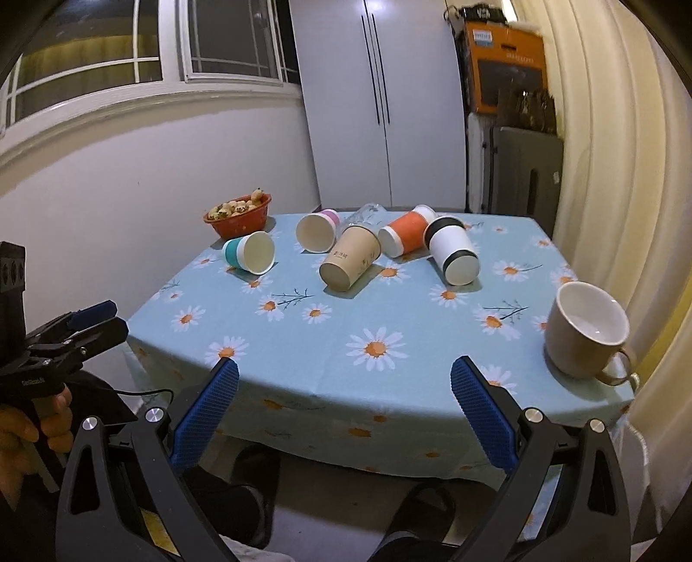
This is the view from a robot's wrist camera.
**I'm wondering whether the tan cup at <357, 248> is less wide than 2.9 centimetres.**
no

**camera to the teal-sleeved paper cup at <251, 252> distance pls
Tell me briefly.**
Roughly 43.1 centimetres from the viewpoint.

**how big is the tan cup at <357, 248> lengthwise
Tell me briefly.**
Estimated 10.3 centimetres.

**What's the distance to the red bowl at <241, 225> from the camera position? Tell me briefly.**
Approximately 58.5 centimetres.

